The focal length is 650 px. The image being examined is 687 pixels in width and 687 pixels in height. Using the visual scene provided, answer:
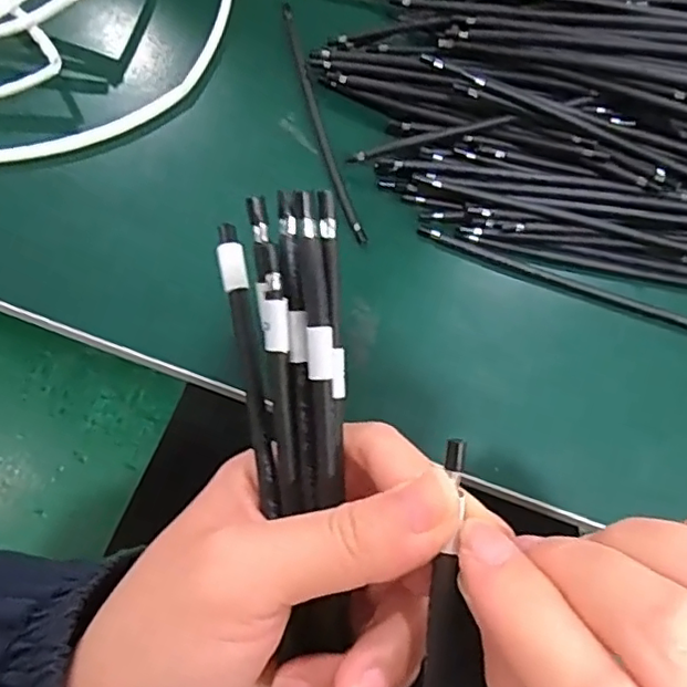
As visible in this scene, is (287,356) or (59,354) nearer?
(287,356)

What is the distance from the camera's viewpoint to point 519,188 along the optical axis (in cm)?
33.4

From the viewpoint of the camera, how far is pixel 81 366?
3.518 feet

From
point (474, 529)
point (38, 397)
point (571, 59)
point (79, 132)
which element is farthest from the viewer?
point (38, 397)

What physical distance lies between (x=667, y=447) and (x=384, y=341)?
147mm

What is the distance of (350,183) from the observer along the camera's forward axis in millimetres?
350

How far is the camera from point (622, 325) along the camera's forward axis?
33.4 centimetres

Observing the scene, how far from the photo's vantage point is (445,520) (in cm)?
15.0

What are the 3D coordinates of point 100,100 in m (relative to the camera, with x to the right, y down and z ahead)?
(-0.136, -0.136, 0.362)

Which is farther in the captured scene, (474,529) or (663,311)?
(663,311)

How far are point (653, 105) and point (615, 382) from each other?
0.136 metres

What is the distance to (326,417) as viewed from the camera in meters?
0.171

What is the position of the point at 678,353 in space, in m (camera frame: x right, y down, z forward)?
(0.171, 0.005, 0.331)

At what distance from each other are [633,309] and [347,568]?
24.8 cm

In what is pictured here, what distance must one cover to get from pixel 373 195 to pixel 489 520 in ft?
0.752

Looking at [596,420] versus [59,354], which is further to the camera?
[59,354]

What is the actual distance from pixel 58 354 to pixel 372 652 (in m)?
1.012

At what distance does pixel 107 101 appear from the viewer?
0.363 meters

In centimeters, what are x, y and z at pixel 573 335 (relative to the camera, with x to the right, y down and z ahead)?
(11.8, -0.4, 33.1)

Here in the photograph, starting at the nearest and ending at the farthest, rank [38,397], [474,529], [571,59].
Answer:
1. [474,529]
2. [571,59]
3. [38,397]

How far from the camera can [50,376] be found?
105.3cm

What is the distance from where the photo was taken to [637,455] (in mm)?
313

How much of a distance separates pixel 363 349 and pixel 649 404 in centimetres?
14.5
